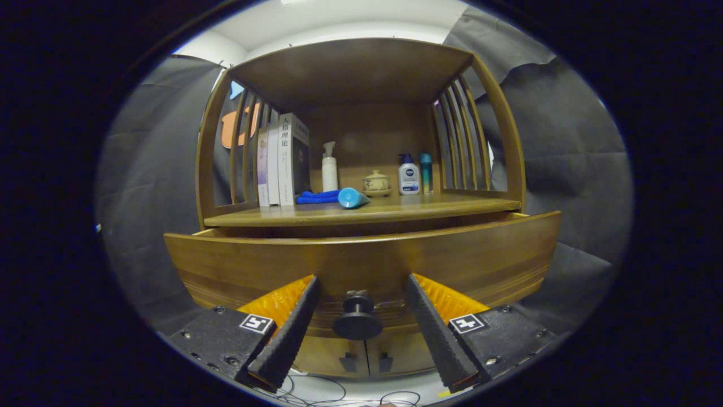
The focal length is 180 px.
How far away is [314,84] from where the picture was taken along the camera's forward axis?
0.377m

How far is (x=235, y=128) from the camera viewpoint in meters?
0.312

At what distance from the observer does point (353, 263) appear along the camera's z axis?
14.9cm

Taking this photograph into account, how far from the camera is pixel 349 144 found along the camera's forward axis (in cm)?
58.1

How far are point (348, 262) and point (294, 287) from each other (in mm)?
53

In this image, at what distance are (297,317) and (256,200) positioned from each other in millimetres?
422

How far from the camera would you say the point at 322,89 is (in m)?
0.410

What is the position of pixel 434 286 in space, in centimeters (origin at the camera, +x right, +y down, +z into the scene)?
(5.3, 7.3, 12.2)

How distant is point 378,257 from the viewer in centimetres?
14.9

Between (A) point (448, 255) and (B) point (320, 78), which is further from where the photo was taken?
(B) point (320, 78)

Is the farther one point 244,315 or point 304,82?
point 304,82

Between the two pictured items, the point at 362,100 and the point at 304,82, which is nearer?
the point at 304,82

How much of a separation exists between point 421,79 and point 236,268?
61.5 cm

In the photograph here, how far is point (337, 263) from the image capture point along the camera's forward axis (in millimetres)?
148

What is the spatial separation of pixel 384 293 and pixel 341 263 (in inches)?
2.18

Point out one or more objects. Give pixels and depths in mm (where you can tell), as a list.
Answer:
- small lidded pot (377, 182): 542 mm
- blue cloth (317, 198)
- drawer (362, 257): 149 mm
- white pump bottle (329, 167): 535 mm
- light blue tube (352, 198)
- white-and-blue bottle (408, 175): 544 mm

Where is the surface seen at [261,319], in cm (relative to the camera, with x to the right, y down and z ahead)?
(-5.7, 7.0, 6.6)

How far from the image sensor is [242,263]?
14.6 cm
